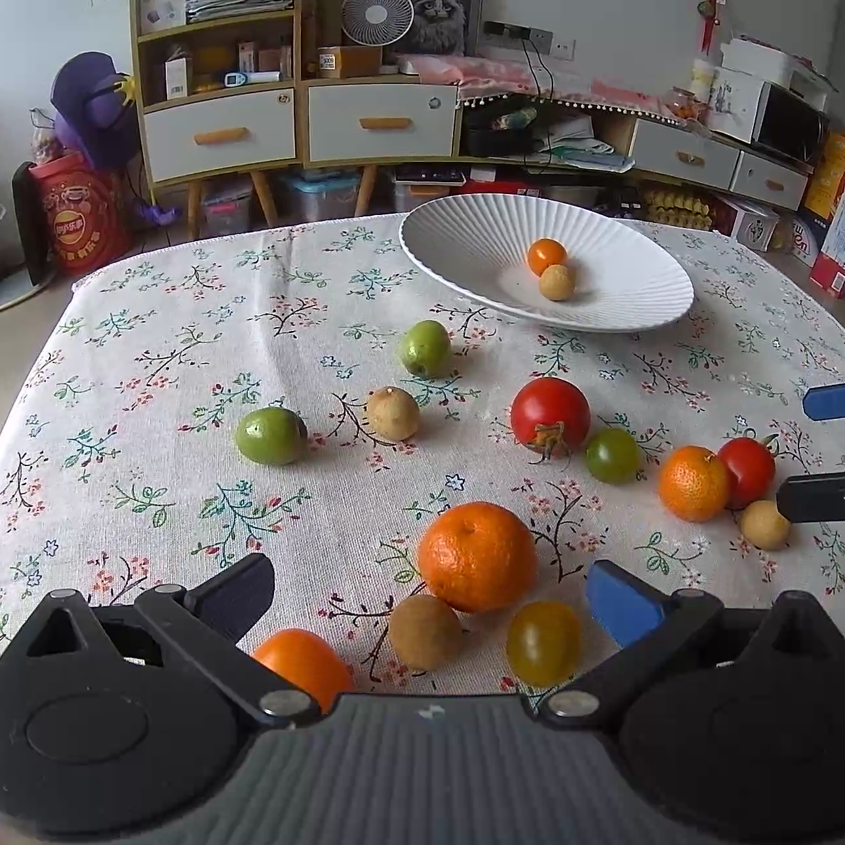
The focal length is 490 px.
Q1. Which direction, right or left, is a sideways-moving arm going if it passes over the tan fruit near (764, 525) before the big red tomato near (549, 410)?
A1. left

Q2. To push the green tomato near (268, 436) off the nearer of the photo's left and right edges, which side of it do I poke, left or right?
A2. right

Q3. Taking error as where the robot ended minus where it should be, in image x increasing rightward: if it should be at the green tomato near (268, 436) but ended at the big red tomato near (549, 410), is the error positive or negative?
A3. positive

